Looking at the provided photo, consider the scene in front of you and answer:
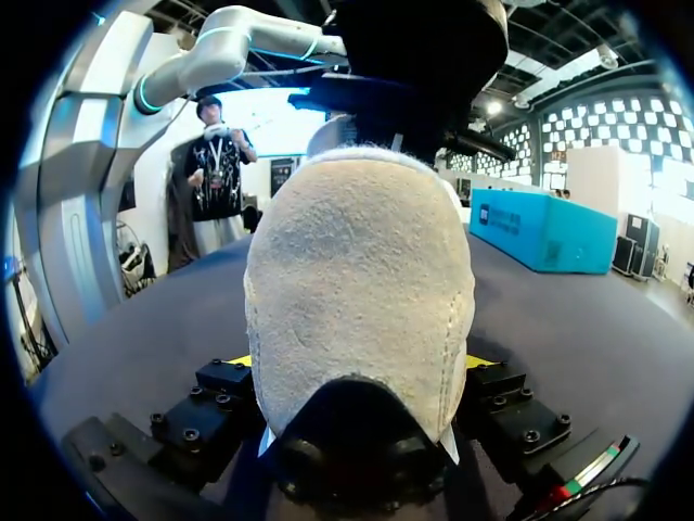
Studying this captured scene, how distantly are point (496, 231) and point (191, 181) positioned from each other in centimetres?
162.5

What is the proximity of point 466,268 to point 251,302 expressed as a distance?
64mm

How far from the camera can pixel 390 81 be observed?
86mm

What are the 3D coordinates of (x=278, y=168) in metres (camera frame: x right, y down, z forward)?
(-1.754, -2.043, 4.225)

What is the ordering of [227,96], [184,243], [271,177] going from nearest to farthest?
[227,96] < [184,243] < [271,177]

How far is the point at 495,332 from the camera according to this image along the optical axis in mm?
179

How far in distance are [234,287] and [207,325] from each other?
0.089 m

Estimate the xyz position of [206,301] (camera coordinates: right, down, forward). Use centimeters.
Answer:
(-18.2, 4.0, 22.1)

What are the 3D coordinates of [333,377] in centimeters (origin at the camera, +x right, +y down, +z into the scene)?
(-0.7, 2.8, 5.2)

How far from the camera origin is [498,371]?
7.3 centimetres

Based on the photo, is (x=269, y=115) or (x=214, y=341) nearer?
(x=214, y=341)

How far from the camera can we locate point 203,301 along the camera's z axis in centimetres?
21.9

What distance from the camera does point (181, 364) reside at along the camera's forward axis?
4.85 inches

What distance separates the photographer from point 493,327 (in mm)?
188

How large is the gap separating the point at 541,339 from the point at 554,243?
0.848 ft

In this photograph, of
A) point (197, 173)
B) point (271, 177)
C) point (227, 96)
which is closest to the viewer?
point (197, 173)

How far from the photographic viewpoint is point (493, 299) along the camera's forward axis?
24.3cm

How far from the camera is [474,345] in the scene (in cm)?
16.5

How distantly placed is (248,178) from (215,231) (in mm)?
2509

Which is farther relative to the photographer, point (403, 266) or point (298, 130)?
point (298, 130)

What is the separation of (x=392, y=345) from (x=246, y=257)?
39.4 centimetres

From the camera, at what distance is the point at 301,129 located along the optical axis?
5.373ft

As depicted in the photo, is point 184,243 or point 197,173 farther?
point 184,243
